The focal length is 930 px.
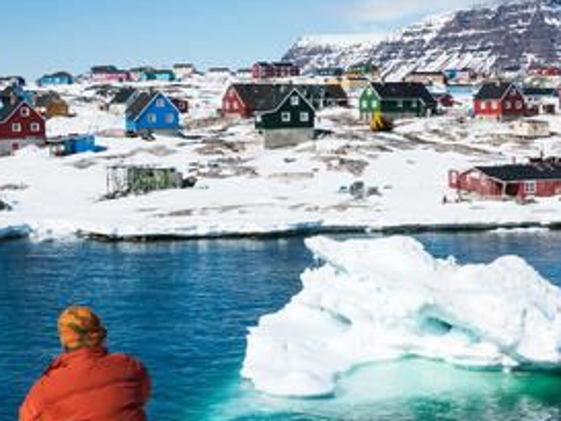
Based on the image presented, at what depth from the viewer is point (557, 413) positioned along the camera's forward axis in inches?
1146

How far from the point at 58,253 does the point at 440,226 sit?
2877cm

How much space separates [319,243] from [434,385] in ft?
26.5

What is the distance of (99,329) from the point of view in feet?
39.9

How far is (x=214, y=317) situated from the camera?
45.0 m

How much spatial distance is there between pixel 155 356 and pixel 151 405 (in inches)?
255

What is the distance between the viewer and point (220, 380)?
3399 cm

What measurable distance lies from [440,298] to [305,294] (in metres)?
6.67

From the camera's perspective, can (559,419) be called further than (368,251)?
No

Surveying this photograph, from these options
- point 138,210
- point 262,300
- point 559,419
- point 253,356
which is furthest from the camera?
point 138,210

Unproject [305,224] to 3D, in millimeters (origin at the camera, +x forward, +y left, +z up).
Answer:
(74119, -2002, -1160)

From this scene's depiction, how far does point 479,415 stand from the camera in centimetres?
2903

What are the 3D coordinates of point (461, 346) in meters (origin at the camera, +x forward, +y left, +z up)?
(33.92, -6.72, -5.05)

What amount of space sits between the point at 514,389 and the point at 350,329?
24.4 feet

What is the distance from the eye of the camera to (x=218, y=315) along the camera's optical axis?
4541cm

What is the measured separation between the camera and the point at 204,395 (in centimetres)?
3240

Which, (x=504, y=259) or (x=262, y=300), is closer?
(x=504, y=259)

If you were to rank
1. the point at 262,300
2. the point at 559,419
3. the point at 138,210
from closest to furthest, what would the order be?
the point at 559,419 < the point at 262,300 < the point at 138,210

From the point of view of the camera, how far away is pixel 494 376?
3321cm

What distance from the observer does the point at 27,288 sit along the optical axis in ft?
178

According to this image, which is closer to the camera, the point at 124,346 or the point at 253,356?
the point at 253,356

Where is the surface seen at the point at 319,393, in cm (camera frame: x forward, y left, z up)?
(3092, -131, -612)

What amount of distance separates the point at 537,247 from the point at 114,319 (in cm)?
3180
